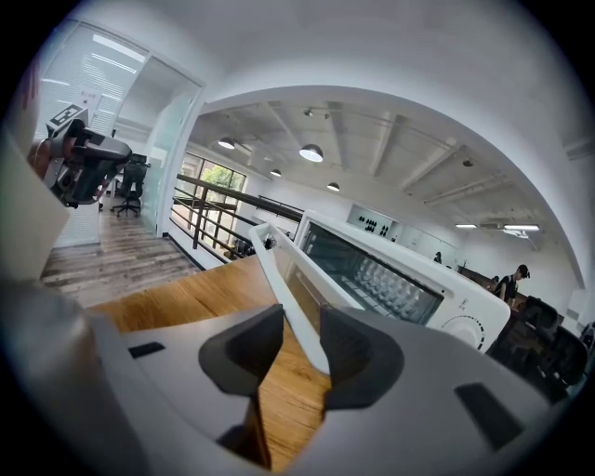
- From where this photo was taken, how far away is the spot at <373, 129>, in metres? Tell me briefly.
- Around 2.88 meters.
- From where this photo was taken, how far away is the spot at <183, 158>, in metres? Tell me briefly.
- Around 3.89 meters.
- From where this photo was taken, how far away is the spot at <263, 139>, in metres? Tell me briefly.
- Around 4.82 meters.
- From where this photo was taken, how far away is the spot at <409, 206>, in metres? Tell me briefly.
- Around 4.88 meters.
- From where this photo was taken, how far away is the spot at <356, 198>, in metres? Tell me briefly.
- Around 5.75 meters.
